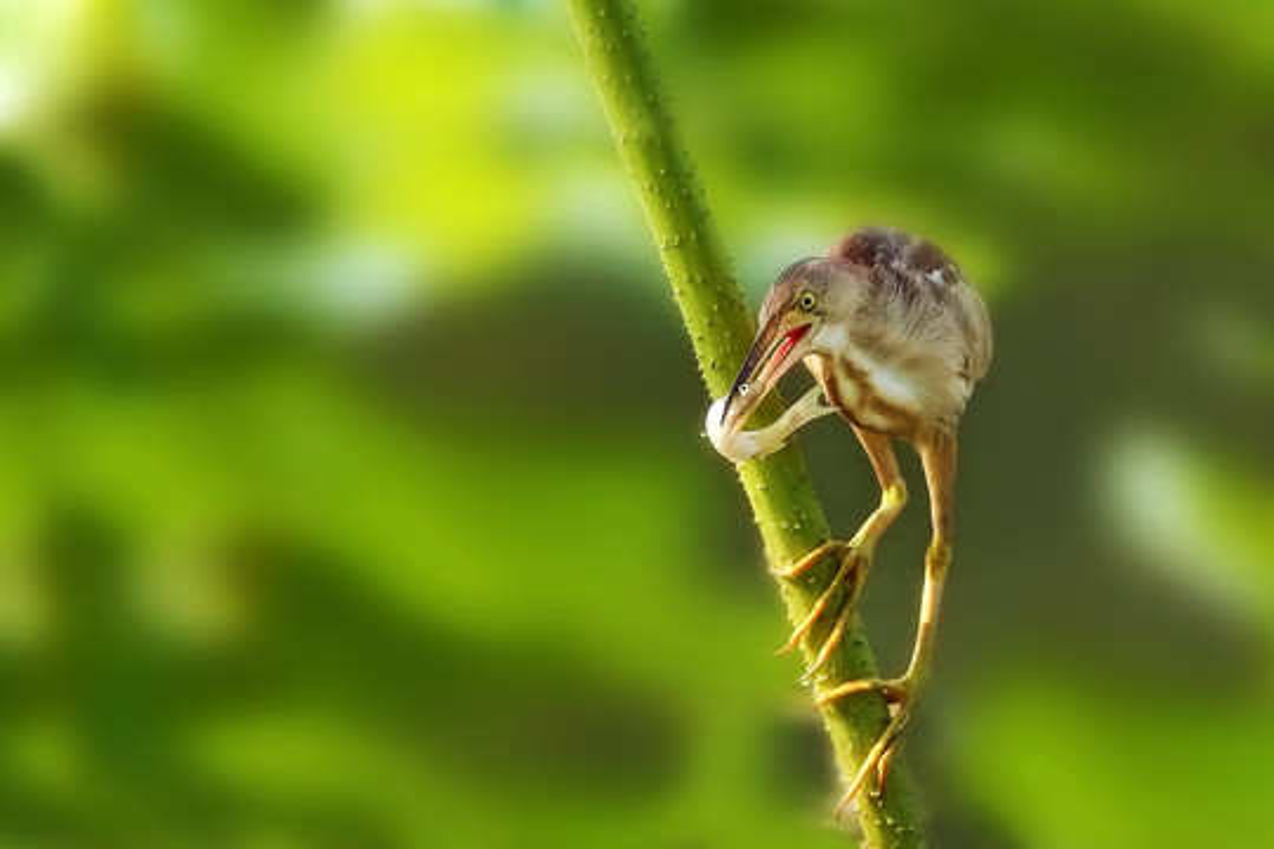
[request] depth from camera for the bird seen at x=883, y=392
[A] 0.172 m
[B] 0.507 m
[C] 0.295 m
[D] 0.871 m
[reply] D
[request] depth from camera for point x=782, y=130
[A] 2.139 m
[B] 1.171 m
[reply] B
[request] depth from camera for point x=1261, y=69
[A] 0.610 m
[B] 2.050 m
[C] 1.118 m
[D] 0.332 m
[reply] C
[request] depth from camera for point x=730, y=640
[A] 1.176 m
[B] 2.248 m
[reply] A
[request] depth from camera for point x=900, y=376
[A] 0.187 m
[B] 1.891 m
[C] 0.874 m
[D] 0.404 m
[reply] C
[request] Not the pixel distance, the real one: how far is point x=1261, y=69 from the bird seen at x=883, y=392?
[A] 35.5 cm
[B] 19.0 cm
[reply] A
